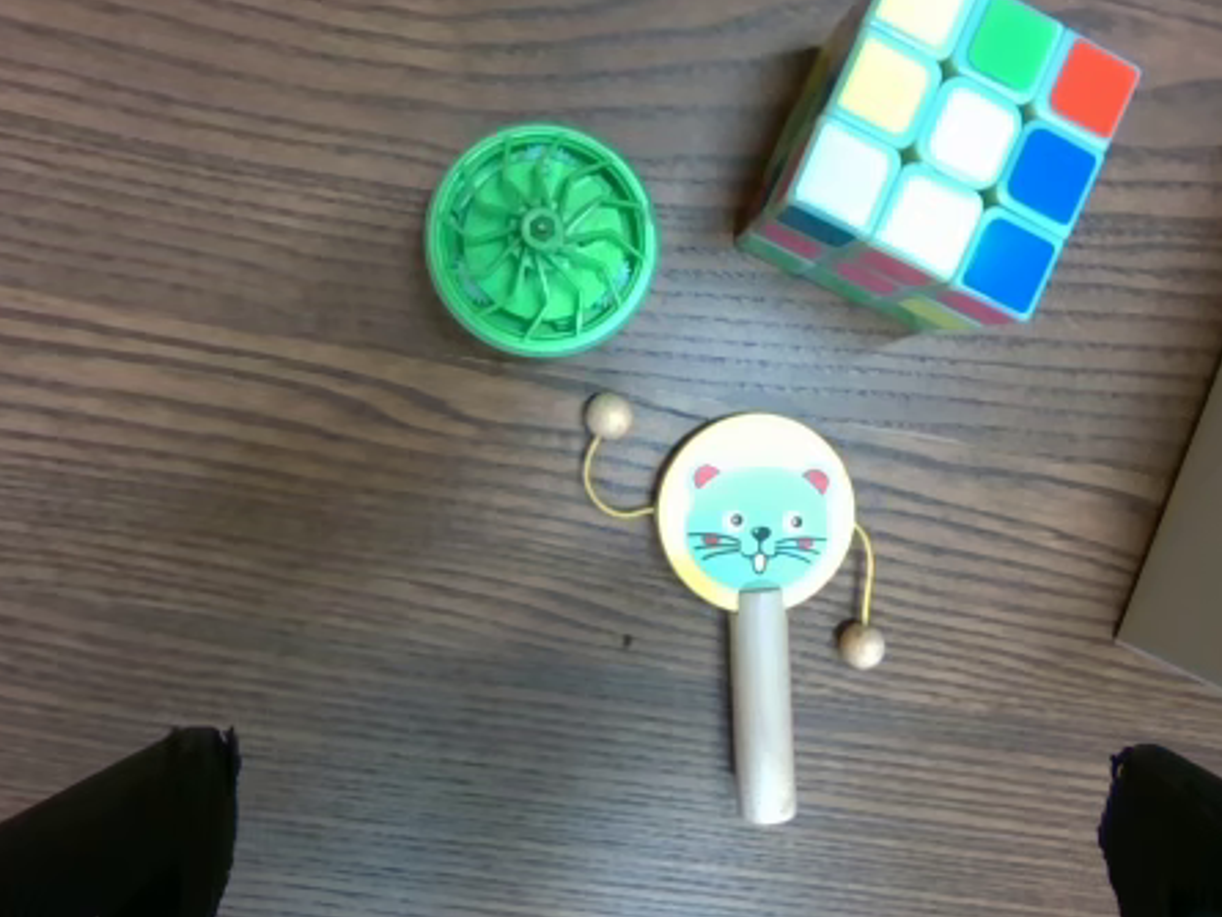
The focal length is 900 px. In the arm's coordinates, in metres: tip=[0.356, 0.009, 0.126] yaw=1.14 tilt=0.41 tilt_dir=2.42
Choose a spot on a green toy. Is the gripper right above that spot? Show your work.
Green toy: at (542, 240)
Going straight down, the gripper lands at: (608, 556)
Gap right in the image ≈ -0.015 m
Gap up in the image ≈ 0.074 m
Image right, in the arm's axes = (cos(yaw), sin(yaw)) = (cos(1.14), sin(1.14)) = (0.418, 0.909)
Image up, in the arm's axes = (-sin(yaw), cos(yaw)) = (-0.909, 0.418)
Move = gap right × image right + gap up × image up = -0.015 × (0.418, 0.909) + 0.074 × (-0.909, 0.418) = (-0.074, 0.017) m
Goal = tip + move = (0.356, 0.009) + (-0.074, 0.017) = (0.282, 0.026) m
Distance to move = √((-0.074)² + 0.017²) = 0.076 m
Lined up (within 0.02 m)? 0.076 ≥ 0.02, so no
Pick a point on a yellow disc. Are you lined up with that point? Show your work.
Yellow disc: at (756, 506)
Going straight down, the gripper lands at: (608, 556)
Gap right in the image ≈ 0.037 m
Gap up in the image ≈ 0.014 m
Image right, in the arm's axes = (cos(yaw), sin(yaw)) = (cos(1.14), sin(1.14)) = (0.418, 0.909)
Image up, in the arm's axes = (-sin(yaw), cos(yaw)) = (-0.909, 0.418)
Move = gap right × image right + gap up × image up = 0.037 × (0.418, 0.909) + 0.014 × (-0.909, 0.418) = (0.003, 0.039) m
Goal = tip + move = (0.356, 0.009) + (0.003, 0.039) = (0.359, 0.048) m
Distance to move = √(0.003² + 0.039²) = 0.039 m
Lined up (within 0.02 m)? 0.039 ≥ 0.02, so no
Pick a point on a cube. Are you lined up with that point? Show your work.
Cube: at (962, 102)
Going straight down, the gripper lands at: (608, 556)
Gap right in the image ≈ 0.066 m
Gap up in the image ≈ 0.099 m
Image right, in the arm's axes = (cos(yaw), sin(yaw)) = (cos(1.14), sin(1.14)) = (0.418, 0.909)
Image up, in the arm's axes = (-sin(yaw), cos(yaw)) = (-0.909, 0.418)
Move = gap right × image right + gap up × image up = 0.066 × (0.418, 0.909) + 0.099 × (-0.909, 0.418) = (-0.062, 0.101) m
Goal = tip + move = (0.356, 0.009) + (-0.062, 0.101) = (0.294, 0.110) m
Distance to move = √((-0.062)² + 0.101²) = 0.119 m
Lined up (within 0.02 m)? 0.119 ≥ 0.02, so no
